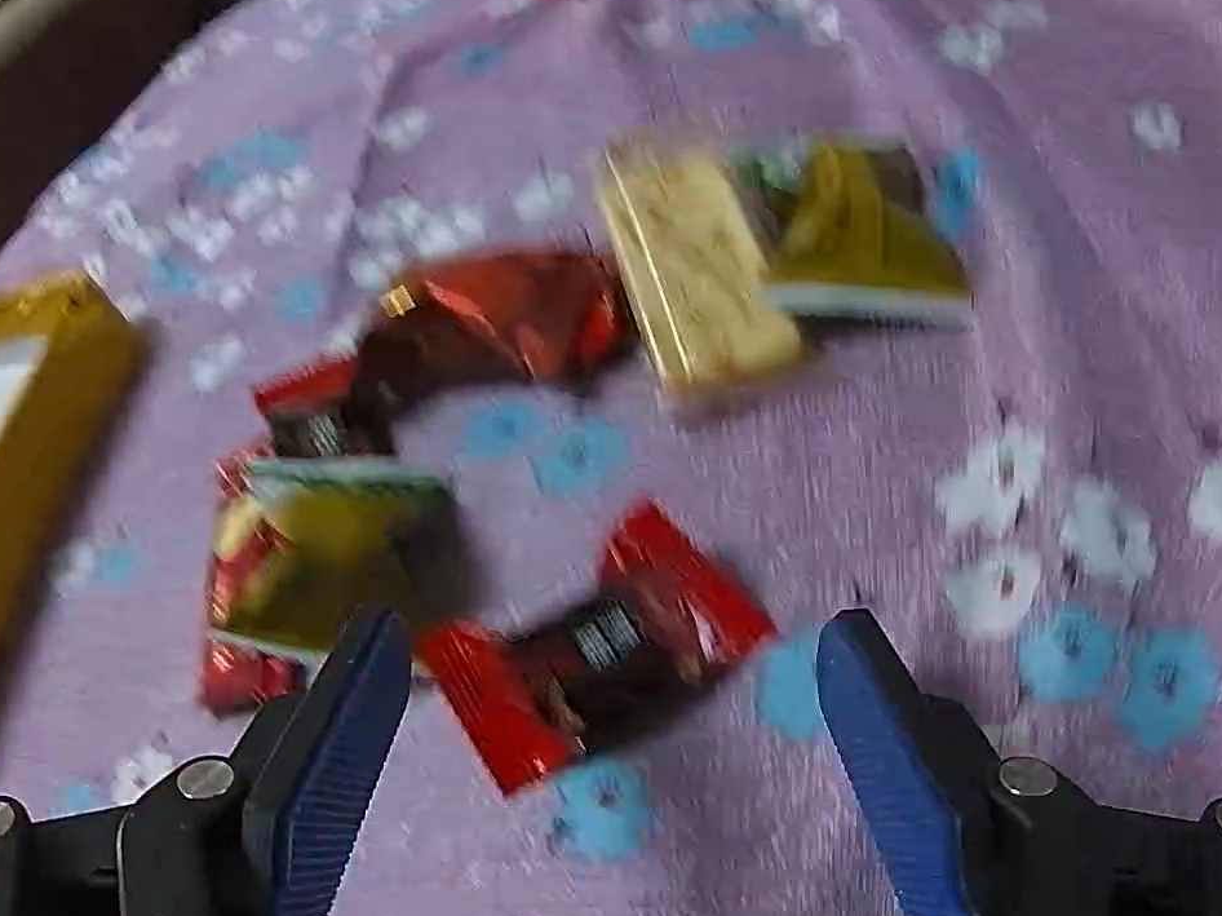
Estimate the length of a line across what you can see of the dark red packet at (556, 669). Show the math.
Actual span ≈ 5.8 cm
Endpoints: (464, 726), (722, 568)
Apparent span = sqrt((722 - 464)^2 + (726 - 568)^2) = 303 px
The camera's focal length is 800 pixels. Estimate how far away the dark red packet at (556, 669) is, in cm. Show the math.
Depth = focal length * actual span / apparent span = 800 * 5.8 / 303 = 15.3 cm
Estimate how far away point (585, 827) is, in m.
0.140
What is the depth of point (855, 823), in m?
0.123
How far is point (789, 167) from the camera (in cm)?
20.0
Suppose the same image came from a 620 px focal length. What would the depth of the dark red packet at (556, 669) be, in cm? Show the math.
Depth = focal length * actual span / apparent span = 620 * 5.8 / 303 = 11.9 cm
